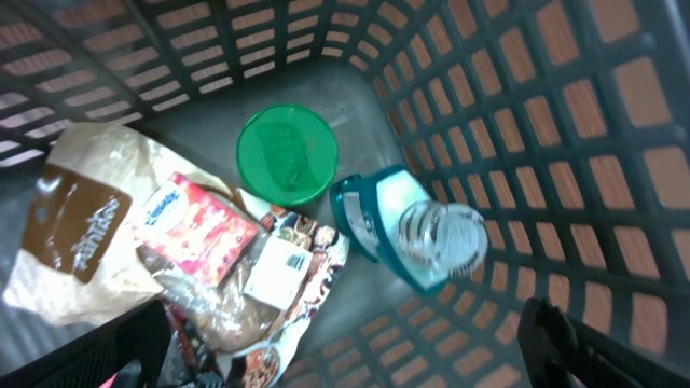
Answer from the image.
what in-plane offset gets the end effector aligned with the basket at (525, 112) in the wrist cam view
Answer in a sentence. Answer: It needs 0.093 m to the right and 0.031 m up.
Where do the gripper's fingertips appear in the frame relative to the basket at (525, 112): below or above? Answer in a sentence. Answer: In the frame, the gripper's fingertips are below the basket at (525, 112).
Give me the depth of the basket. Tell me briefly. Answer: Maybe 0.179 m.
